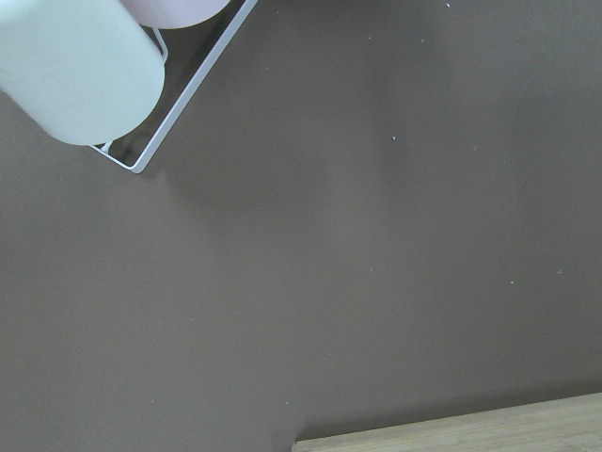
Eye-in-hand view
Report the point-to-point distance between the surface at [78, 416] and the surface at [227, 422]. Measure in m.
0.105 meters
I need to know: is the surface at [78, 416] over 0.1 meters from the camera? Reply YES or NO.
YES
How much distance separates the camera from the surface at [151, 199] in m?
0.319 meters
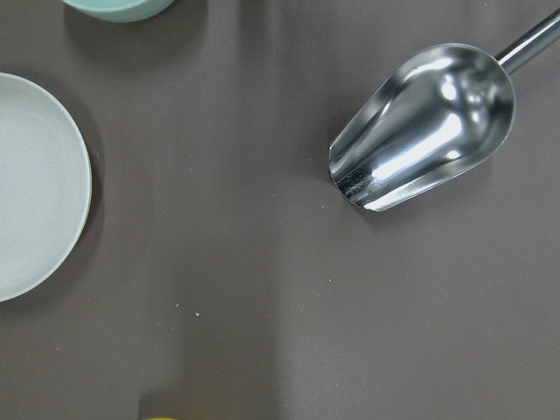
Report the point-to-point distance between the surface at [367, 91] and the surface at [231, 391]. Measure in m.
0.283 meters
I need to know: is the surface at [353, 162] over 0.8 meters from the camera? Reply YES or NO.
NO
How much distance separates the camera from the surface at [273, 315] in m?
0.345 meters
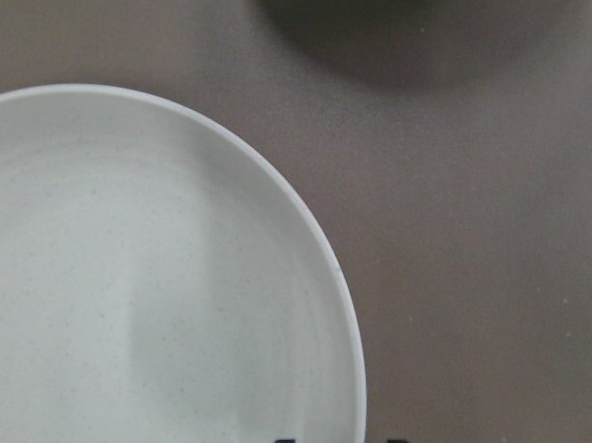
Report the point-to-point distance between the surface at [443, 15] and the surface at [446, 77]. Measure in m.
0.025 meters
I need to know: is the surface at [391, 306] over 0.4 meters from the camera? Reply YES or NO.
NO
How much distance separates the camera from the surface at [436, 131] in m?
0.171 meters
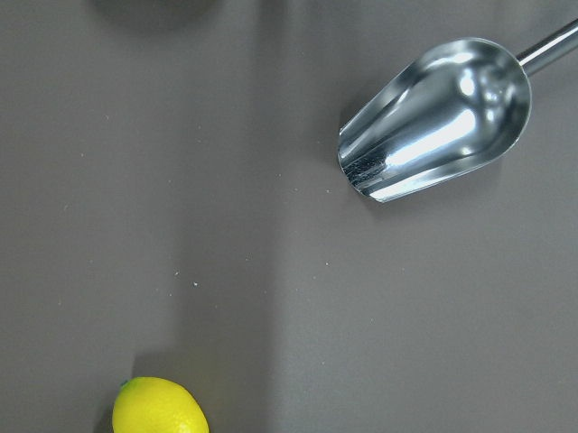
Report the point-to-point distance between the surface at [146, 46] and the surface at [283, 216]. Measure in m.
0.193 meters
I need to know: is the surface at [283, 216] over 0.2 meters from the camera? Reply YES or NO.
YES
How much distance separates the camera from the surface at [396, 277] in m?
0.356 meters
